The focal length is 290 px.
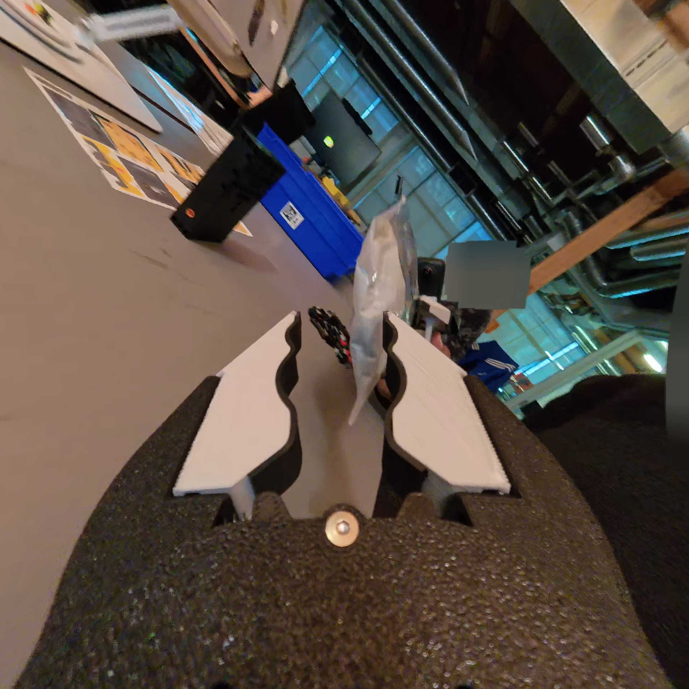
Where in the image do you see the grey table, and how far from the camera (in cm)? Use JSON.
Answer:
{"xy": [111, 336], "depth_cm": 15.0}

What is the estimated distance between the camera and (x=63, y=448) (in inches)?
4.22

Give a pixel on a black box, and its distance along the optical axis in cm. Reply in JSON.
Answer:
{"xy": [226, 193], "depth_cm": 25.4}

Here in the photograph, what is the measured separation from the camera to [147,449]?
70 mm

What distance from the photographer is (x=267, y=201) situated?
56.4 cm

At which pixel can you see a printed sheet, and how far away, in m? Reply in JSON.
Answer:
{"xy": [111, 149], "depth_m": 0.261}

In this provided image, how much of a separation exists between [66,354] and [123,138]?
0.944 ft

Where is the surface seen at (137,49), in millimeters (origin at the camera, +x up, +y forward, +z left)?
(2993, 2935, 2101)

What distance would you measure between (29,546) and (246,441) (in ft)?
0.266

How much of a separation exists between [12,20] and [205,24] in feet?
0.535

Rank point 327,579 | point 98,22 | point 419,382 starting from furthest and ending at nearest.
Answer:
1. point 98,22
2. point 419,382
3. point 327,579

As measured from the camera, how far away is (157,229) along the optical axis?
0.240 metres

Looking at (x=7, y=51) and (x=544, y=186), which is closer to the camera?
(x=7, y=51)

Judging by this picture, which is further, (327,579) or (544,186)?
(544,186)

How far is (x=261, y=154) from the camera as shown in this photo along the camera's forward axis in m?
0.242

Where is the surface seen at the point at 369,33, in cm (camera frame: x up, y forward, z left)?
(508.1, 472.9, -41.4)

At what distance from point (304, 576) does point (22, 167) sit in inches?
10.44

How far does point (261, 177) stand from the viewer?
0.266m

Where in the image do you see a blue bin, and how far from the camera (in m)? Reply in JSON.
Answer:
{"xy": [308, 223], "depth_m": 0.558}

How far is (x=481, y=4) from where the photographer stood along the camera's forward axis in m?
3.079

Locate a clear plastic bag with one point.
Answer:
(380, 297)

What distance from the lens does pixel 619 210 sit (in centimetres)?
237.8
